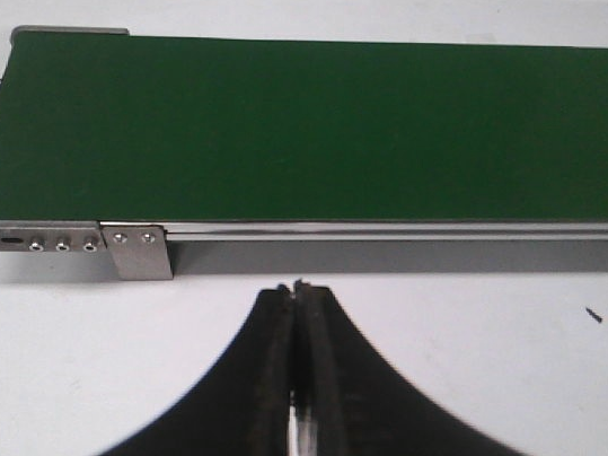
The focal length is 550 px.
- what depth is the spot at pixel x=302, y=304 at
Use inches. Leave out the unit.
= 4.5
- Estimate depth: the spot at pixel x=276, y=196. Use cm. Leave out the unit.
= 32.9
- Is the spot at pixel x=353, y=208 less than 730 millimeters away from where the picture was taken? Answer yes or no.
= Yes
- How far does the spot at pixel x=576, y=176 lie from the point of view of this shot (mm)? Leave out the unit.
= 357
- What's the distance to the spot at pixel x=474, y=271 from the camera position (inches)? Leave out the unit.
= 15.8
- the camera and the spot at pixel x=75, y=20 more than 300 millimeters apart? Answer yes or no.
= Yes
